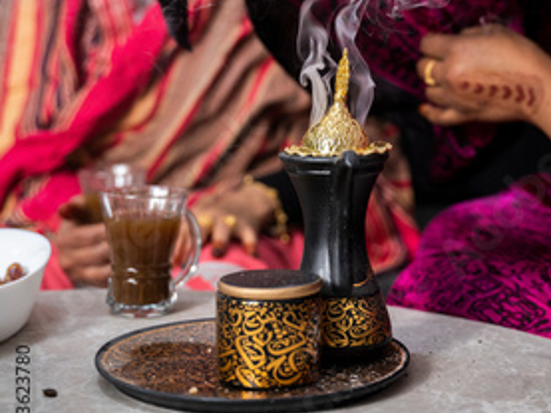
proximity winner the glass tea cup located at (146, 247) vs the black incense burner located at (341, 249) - The black incense burner.
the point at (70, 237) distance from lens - 127.9 centimetres.
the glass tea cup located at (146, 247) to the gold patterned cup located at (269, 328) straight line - 22.2 centimetres.
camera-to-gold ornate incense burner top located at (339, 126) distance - 88.6 centimetres.
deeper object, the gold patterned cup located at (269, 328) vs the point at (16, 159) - The point at (16, 159).
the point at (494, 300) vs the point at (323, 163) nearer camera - The point at (323, 163).
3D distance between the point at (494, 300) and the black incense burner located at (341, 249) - 37.0 centimetres.
